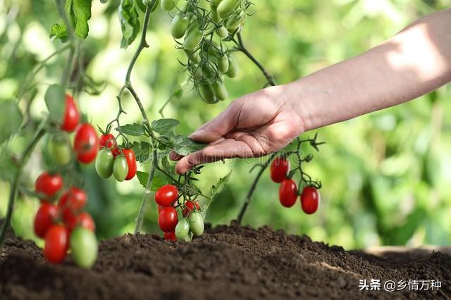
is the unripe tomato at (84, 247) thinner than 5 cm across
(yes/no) yes
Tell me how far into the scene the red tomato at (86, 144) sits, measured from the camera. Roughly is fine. about 88 cm
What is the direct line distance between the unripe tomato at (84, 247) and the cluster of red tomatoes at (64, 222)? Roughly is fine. about 4 cm
